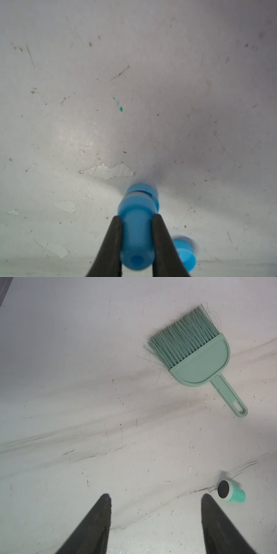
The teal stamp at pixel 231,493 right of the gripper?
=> yes
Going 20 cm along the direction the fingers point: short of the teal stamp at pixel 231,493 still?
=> no
